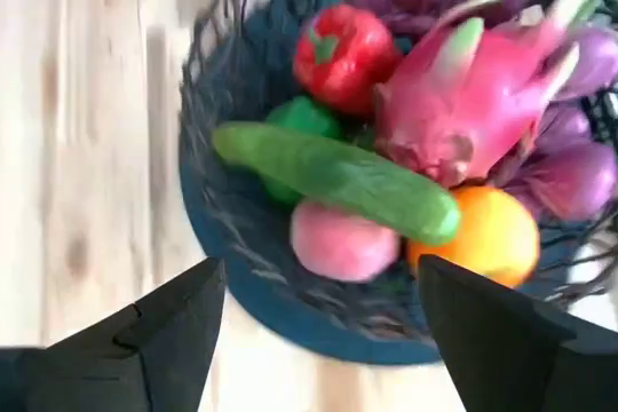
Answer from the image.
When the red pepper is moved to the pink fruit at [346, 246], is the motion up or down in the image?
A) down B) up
A
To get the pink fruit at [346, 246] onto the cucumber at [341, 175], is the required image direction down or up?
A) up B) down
A
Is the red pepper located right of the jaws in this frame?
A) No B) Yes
B
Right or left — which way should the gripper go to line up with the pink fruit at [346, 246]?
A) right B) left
A
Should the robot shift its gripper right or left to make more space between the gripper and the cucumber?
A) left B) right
A
